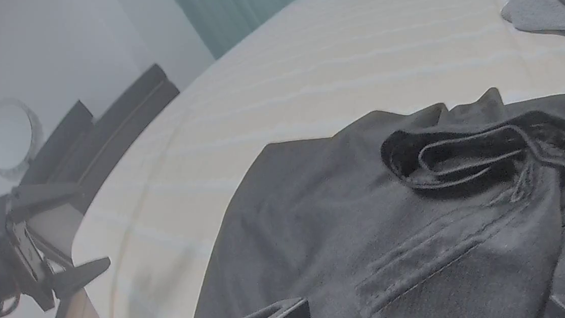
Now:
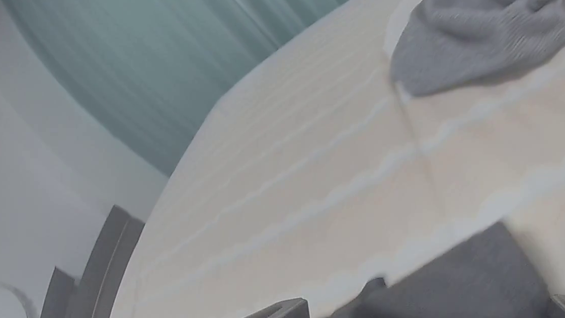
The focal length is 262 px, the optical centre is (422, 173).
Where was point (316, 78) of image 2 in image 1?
[425, 2]
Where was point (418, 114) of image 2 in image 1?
[521, 39]
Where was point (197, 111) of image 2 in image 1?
[268, 7]
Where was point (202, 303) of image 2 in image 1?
[287, 117]
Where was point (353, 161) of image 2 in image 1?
[467, 51]
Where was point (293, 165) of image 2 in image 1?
[407, 46]
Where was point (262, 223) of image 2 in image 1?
[372, 72]
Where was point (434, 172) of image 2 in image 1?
[530, 67]
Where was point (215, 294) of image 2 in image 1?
[308, 110]
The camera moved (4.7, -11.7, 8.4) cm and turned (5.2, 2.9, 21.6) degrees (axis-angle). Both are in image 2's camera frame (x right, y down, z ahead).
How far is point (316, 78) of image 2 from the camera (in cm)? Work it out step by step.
Match in image 1: (425, 2)
Lens distortion: too large to triangulate
Depth by eye ≈ 42.9 cm
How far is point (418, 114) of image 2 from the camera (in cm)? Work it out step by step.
Match in image 1: (521, 39)
Lens distortion: too large to triangulate
Depth by eye ≈ 22.5 cm
